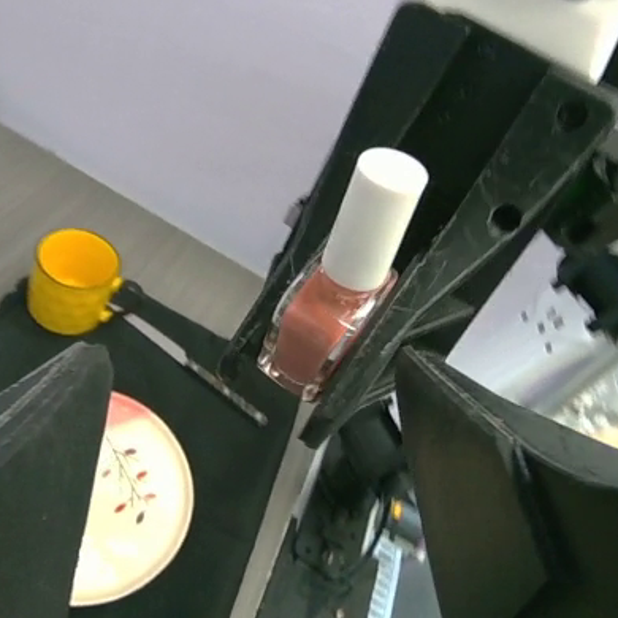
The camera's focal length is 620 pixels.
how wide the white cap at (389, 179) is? Roughly 1.6 cm.
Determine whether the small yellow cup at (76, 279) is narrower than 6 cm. No.
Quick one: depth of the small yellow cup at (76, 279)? The camera is 67.6 cm from the small yellow cup at (76, 279).
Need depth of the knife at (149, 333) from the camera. Roughly 73.2 cm from the viewpoint.
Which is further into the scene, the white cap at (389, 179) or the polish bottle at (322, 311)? The polish bottle is deeper.
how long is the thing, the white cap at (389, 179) It comes to about 3.3 cm.
